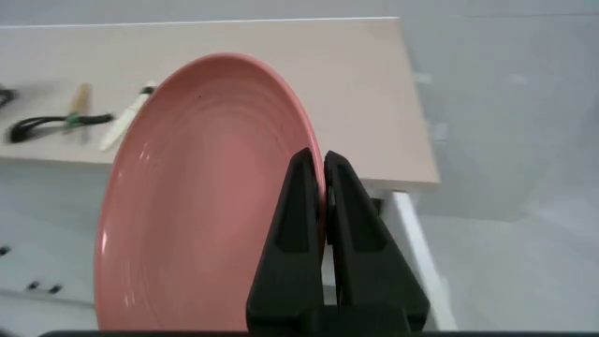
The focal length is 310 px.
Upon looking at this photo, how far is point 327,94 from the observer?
510 mm

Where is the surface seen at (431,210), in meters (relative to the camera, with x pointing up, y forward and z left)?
(-0.163, 1.192, -0.538)

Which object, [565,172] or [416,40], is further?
[565,172]

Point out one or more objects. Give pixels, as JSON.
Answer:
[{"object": "pink plate", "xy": [207, 187]}]

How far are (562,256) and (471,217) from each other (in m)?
0.298

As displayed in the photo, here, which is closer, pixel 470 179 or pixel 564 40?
pixel 564 40

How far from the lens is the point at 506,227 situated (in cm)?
112.3

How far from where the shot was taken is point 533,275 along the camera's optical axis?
1009mm

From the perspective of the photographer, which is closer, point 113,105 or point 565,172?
point 113,105

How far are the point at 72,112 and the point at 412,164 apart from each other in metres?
0.561

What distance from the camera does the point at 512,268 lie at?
1.031 m

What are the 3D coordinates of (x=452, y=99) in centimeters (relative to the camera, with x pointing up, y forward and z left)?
(21.4, 93.6, -48.8)

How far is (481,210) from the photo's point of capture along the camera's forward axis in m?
1.189

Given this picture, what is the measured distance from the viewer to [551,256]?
40.76 inches

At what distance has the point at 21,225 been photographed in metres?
0.671

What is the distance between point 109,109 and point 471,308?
3.721 feet

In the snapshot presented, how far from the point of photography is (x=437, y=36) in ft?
2.652

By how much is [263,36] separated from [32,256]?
85.6cm
